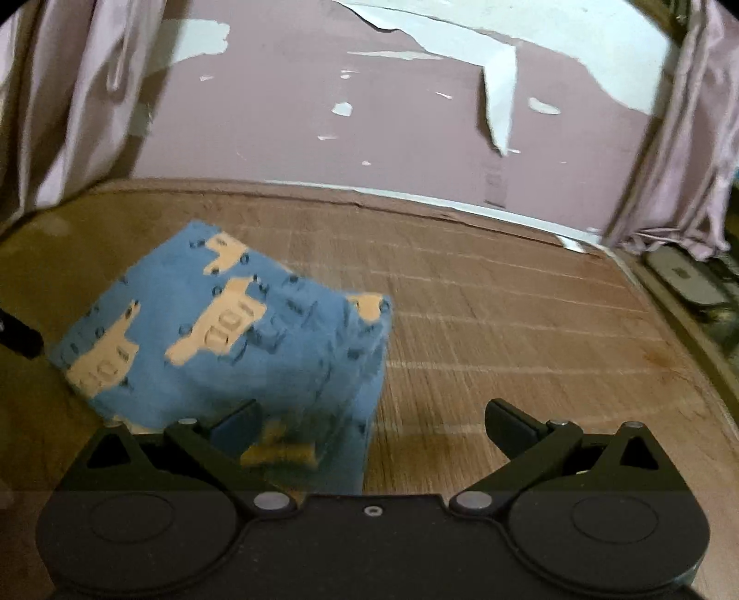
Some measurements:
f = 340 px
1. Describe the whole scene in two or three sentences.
A blue cloth with tan patterned shapes lies on a brown, wood-like surface with pale lines across it. Behind it is a mauve wall with peeling patches showing white underneath, with pinkish curtains on both sides. A black gripper is visible at the bottom of the view.
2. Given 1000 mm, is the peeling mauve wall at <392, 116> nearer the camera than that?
Yes.
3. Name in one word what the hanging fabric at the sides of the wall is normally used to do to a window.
Cover
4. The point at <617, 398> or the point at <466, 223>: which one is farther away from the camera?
The point at <466, 223>.
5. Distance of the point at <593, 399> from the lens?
264 mm.
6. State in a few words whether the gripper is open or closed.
It is open.
